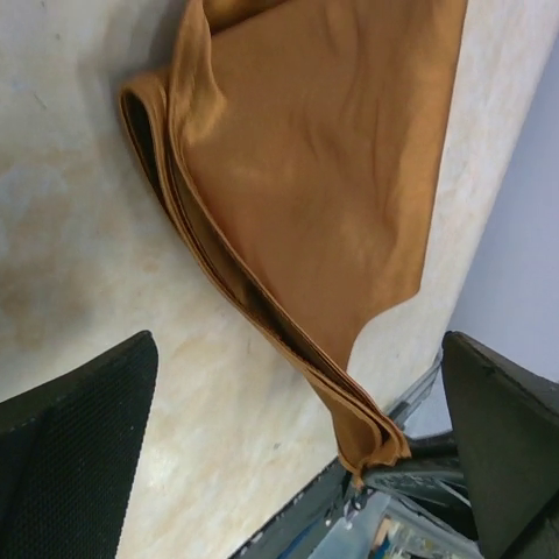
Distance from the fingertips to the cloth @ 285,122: 95 mm.
